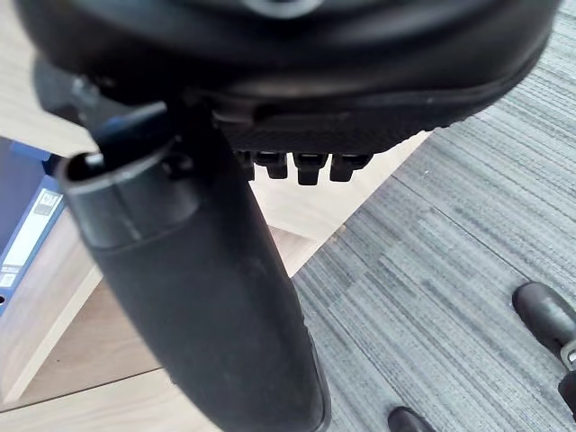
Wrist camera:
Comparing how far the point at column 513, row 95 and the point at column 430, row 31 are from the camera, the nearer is the point at column 430, row 31.
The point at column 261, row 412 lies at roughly 0.068 metres from the camera.
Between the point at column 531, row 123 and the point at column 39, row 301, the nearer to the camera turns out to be the point at column 39, row 301.
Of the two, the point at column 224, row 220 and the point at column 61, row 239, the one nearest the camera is the point at column 224, row 220.
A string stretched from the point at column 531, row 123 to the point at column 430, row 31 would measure 0.646 metres.
